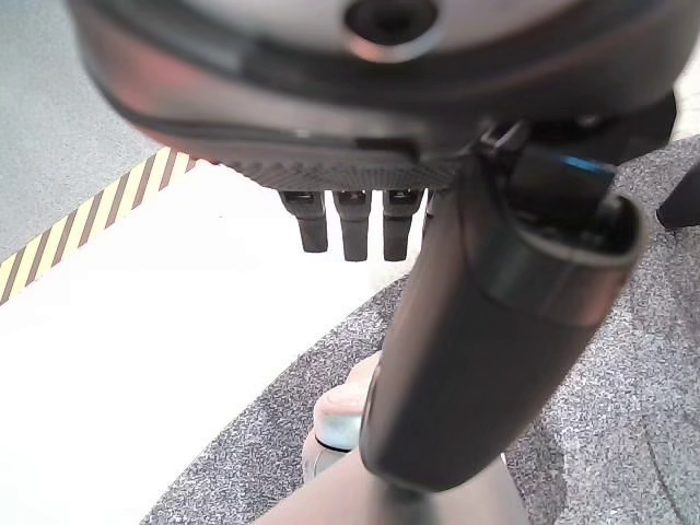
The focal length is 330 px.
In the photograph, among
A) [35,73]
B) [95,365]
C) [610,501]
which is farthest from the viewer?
[35,73]

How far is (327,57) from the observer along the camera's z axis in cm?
6.1

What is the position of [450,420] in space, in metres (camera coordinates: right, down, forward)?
(0.017, 0.029, 0.066)

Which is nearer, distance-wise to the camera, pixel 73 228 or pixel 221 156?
pixel 221 156

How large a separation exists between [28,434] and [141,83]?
73.0 cm

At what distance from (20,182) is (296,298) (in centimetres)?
62.4

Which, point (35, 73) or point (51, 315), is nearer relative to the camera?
point (51, 315)

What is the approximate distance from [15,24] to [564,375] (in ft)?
4.151

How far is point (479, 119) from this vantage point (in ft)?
0.177

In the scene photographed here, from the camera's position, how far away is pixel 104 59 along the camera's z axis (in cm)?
6.5

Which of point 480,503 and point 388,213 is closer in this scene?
point 480,503

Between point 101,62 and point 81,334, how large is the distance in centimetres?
65.3

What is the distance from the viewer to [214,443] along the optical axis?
19.20 inches

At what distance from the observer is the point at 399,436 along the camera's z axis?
0.235 ft

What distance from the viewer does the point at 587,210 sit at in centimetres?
7.1

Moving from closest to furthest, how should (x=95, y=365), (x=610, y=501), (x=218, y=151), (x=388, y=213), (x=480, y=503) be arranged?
(x=218, y=151), (x=480, y=503), (x=388, y=213), (x=610, y=501), (x=95, y=365)

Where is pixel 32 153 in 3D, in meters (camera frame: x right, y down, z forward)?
(-0.673, -0.245, 0.654)

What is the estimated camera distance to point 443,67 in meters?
0.061

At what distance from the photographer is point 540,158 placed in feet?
0.223

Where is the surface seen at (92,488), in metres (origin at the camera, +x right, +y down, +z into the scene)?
(-0.412, 0.320, 0.489)

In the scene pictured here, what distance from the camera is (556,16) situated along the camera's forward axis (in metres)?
0.054

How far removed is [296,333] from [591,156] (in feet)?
1.595

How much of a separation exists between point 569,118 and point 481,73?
0.022 meters
